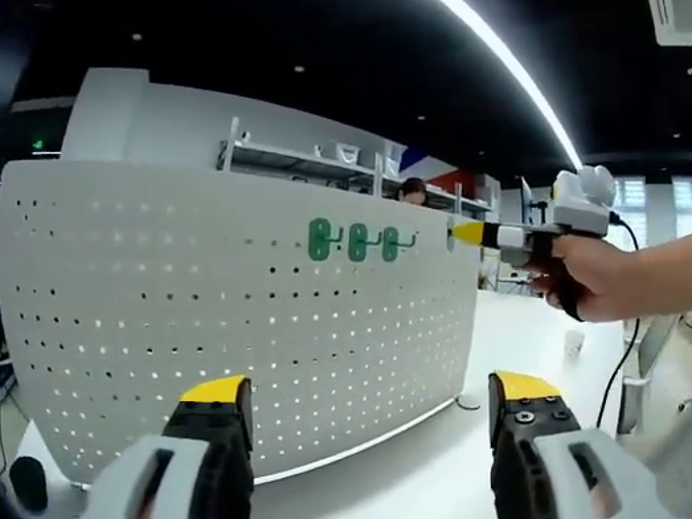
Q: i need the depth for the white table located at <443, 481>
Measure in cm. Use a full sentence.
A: In this image, the depth of the white table located at <443, 481> is roughly 27.6 centimetres.
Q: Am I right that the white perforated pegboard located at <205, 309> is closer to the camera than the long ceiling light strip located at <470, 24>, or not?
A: yes
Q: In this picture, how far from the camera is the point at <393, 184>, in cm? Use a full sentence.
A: Along the camera's viewing axis, the point at <393, 184> is 307.8 centimetres out.
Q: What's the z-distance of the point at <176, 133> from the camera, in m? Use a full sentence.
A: The point at <176, 133> is at a depth of 2.141 metres.
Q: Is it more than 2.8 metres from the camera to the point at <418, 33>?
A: no
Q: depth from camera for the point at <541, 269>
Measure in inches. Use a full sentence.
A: The z-distance from the camera to the point at <541, 269> is 9.8 inches.
